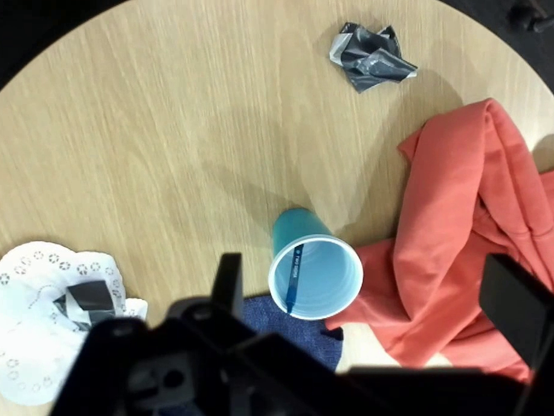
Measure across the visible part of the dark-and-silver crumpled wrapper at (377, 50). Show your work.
Real size ≈ 6.1 cm
Edge pixels: (344, 71), (397, 39)
Size in the image = √((397 − 344)² + (71 − 39)²) = 62 px
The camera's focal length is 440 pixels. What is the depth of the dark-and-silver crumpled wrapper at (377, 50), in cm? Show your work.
Distance from the camera = focal length × real size ÷ size in the image = 440 × 6.1 ÷ 62 = 43.3 cm
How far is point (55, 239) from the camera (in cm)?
52.4
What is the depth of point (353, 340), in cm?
63.2
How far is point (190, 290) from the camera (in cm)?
57.2
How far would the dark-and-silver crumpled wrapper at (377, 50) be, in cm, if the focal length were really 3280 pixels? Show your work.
Distance from the camera = focal length × real size ÷ size in the image = 3280 × 6.1 ÷ 62 = 322.7 cm
